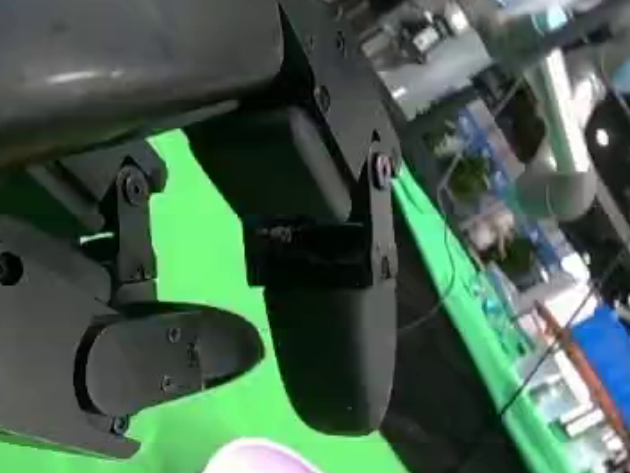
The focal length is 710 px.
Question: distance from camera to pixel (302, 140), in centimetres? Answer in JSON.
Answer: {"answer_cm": 12.2}

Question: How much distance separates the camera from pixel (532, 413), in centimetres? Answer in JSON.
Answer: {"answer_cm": 100.7}

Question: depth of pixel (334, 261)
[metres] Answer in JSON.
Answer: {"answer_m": 0.143}

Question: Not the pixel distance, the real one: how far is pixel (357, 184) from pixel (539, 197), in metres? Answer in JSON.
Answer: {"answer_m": 1.660}

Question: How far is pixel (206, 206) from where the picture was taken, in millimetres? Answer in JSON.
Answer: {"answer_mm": 534}

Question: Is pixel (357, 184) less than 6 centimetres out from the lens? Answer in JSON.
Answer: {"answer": false}

